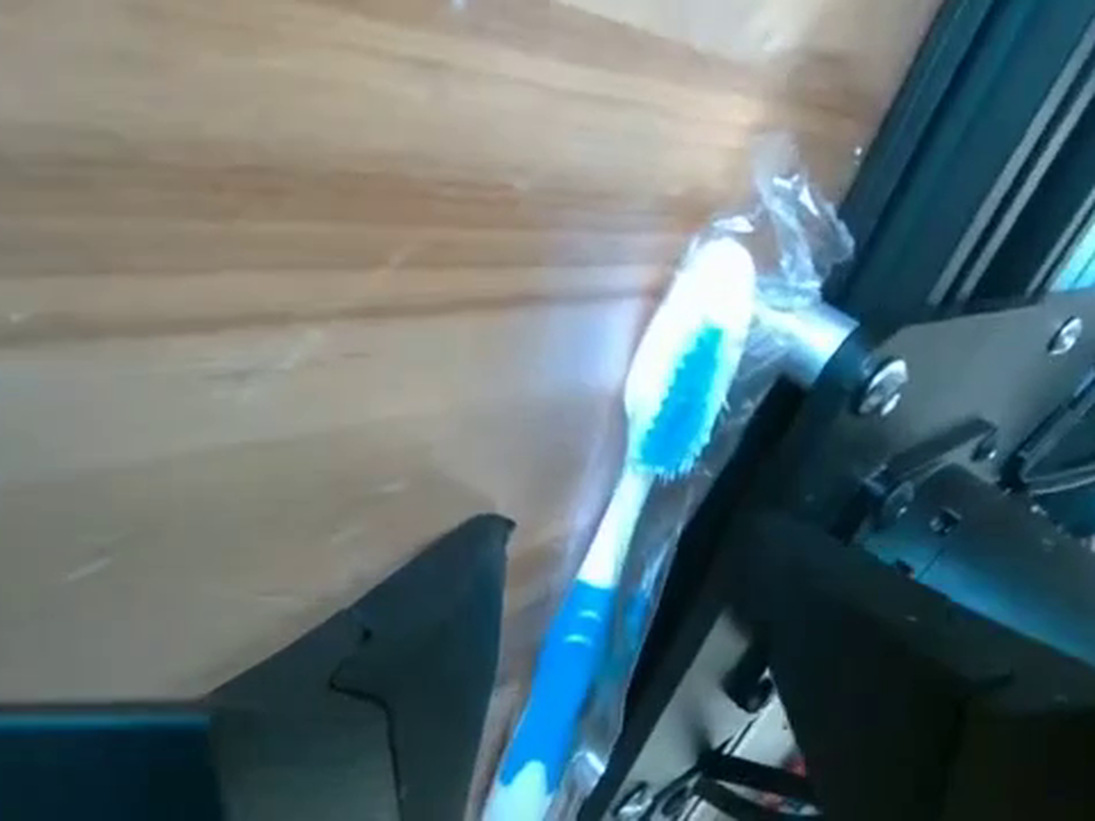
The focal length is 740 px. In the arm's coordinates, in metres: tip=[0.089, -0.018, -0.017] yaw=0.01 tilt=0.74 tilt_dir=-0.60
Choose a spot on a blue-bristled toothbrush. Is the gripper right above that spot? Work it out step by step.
Blue-bristled toothbrush: at (680, 407)
Where the gripper would land: (579, 478)
Offset right in the picture: about 0.014 m
Offset up in the picture: about 0.011 m
Picture right, in the arm's axes = (cos(yaw), sin(yaw)) = (cos(0.01), sin(0.01)) = (1.000, 0.010)
Picture up, in the arm's axes = (-sin(yaw), cos(yaw)) = (-0.010, 1.000)
Move = offset right * picture right + offset up * picture up = 0.014 * (1.000, 0.010) + 0.011 * (-0.010, 1.000) = (0.014, 0.011) m
New position = tip + move = (0.089, -0.018) + (0.014, 0.011) = (0.103, -0.007) m
Length of the move = sqrt(0.014^2 + 0.011^2) = 0.018 m
Lined up (within 0.02 m)? 0.018 < 0.02, so yes
